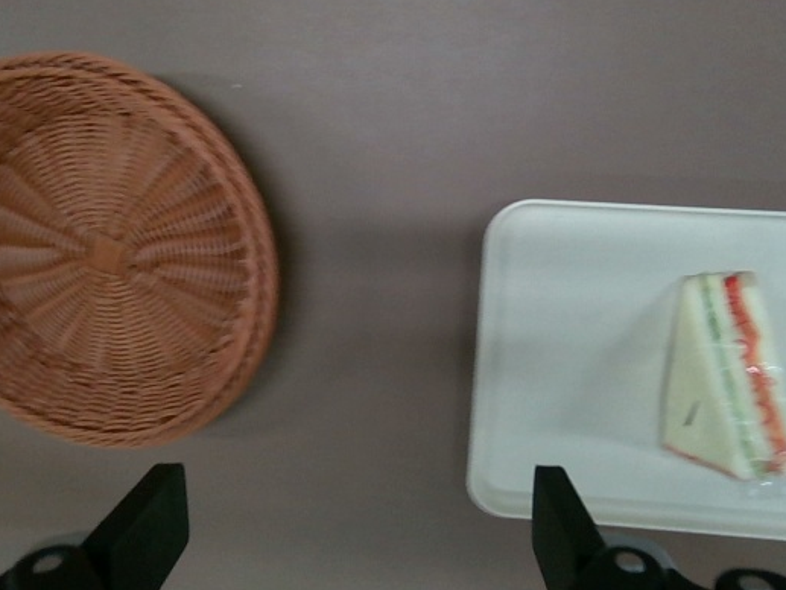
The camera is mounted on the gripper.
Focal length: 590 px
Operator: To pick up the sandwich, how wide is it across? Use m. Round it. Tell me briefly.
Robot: In reality, the sandwich is 0.09 m wide.
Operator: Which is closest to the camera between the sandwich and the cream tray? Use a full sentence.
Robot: The nearer to the camera, of the sandwich and the cream tray, is the sandwich.
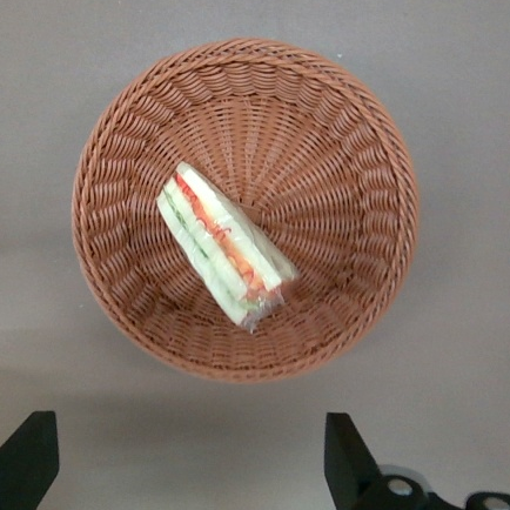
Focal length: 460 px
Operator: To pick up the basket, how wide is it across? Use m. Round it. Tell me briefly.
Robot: In reality, the basket is 0.29 m wide.
